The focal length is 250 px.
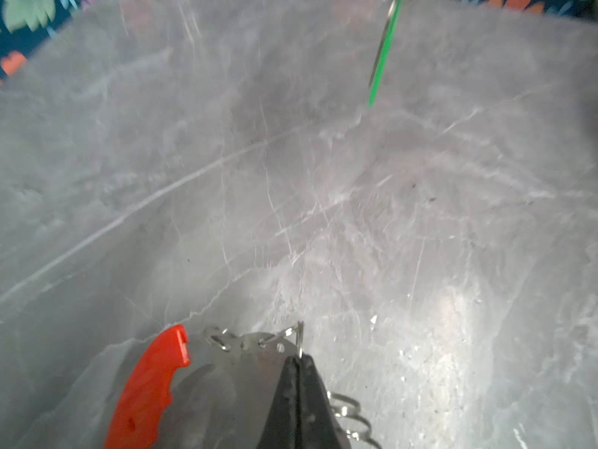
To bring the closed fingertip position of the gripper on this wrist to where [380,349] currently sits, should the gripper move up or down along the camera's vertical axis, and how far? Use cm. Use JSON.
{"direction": "down", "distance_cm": 3.5}

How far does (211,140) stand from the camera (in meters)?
0.264

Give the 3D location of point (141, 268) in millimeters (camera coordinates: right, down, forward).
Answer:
(-131, 35, 210)

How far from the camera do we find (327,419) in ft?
0.213

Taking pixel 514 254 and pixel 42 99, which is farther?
pixel 42 99

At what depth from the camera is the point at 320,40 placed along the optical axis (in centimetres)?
33.1

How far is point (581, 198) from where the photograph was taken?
0.774 ft

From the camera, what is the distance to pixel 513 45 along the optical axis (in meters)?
0.326

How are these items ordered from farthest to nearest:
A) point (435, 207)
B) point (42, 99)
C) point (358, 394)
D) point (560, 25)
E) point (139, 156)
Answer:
point (560, 25), point (42, 99), point (139, 156), point (435, 207), point (358, 394)

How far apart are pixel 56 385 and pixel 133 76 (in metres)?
0.301

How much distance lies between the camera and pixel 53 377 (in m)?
0.179

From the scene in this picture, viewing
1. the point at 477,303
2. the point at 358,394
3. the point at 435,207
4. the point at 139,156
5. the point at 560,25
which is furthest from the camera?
the point at 560,25

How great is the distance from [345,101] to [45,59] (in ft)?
1.234

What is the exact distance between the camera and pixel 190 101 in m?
0.287

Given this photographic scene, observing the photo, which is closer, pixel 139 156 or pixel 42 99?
pixel 139 156

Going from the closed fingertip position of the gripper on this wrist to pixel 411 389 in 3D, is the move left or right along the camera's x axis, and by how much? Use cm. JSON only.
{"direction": "right", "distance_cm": 7.9}

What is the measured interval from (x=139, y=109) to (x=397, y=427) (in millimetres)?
367

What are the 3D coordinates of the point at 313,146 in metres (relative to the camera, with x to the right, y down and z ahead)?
(0.015, -0.075, 0.261)

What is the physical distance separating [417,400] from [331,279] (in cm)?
9.7

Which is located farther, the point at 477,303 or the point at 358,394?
the point at 477,303

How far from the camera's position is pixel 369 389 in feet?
0.576

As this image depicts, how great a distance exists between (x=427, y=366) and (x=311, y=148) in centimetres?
20.4

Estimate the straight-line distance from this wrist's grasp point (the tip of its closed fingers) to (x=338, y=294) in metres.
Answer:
0.112

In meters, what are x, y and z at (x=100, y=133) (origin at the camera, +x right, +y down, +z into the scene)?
(-0.211, -0.091, 0.269)

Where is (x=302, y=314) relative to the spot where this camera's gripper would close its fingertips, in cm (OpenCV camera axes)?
(0.2, 1.4, 10.2)

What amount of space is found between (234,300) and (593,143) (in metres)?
0.389

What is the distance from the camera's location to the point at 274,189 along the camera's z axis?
240 mm
